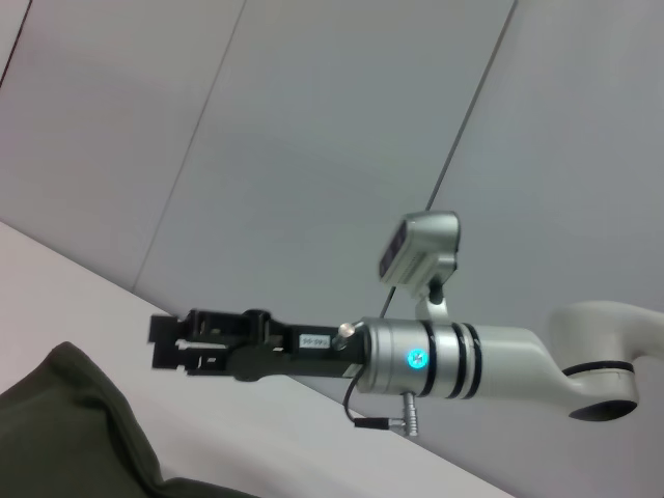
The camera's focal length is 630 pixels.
From where the picture was taken, the shirt at (62, 437) is about 48.8 centimetres away.
Along the camera's viewing axis, point (137, 217) is 98.3 centimetres out.
From the viewpoint of this photo, point (212, 386) is 73.1 centimetres away.
